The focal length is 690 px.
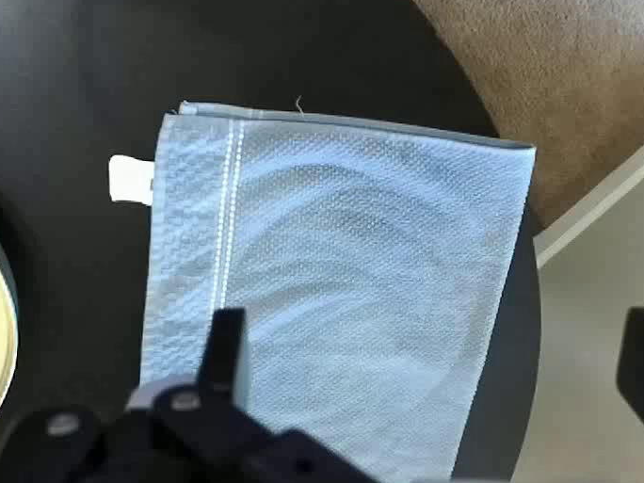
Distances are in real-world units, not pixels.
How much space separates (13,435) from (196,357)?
0.499 meters

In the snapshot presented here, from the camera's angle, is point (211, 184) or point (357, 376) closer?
point (211, 184)

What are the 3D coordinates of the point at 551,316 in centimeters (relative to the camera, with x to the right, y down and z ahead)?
(42.7, 14.1, 129.3)

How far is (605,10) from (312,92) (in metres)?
0.973

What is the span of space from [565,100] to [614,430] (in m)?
0.633

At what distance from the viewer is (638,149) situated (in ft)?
4.655

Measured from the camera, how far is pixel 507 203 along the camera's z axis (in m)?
0.564

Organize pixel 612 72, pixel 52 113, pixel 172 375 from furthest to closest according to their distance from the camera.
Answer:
pixel 612 72
pixel 172 375
pixel 52 113

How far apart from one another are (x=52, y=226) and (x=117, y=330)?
0.103 metres

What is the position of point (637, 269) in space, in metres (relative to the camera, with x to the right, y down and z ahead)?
(0.557, 0.051, 1.231)

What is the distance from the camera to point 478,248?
1.918 ft

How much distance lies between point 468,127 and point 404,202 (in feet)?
0.282

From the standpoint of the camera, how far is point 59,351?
1.865 feet

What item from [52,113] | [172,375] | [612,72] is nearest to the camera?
[52,113]

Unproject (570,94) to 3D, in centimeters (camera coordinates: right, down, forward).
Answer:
(47.4, -28.1, 134.7)

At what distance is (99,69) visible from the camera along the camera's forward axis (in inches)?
20.09

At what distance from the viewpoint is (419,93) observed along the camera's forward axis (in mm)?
571

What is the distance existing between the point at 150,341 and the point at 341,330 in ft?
0.549

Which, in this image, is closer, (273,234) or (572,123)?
(273,234)

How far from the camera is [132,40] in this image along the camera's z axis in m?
0.509

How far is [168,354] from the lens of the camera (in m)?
0.588

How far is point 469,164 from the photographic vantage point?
0.546 metres
